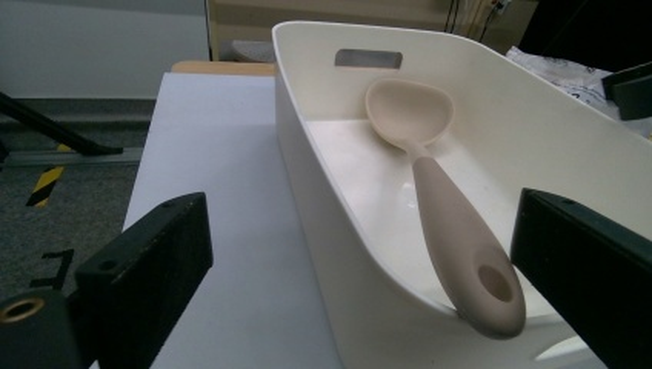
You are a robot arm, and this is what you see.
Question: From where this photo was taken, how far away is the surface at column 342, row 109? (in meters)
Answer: I'd estimate 0.342 m.

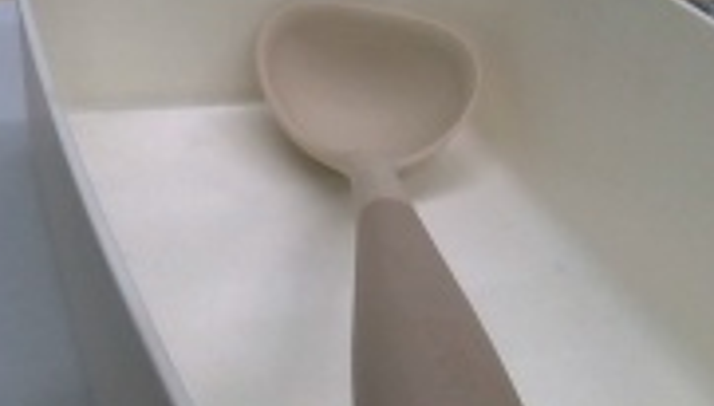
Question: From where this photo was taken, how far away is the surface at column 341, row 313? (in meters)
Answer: I'd estimate 0.269 m.

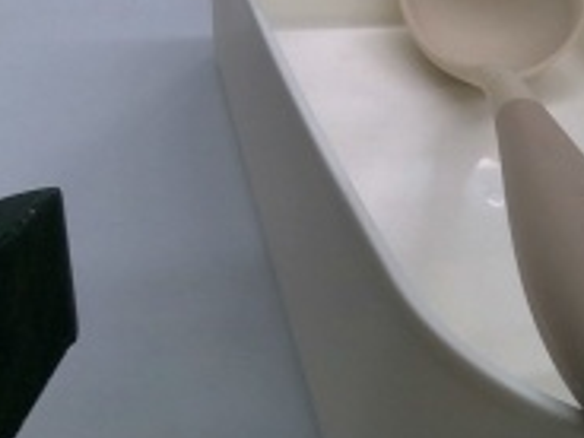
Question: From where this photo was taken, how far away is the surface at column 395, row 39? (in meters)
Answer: I'd estimate 0.335 m.

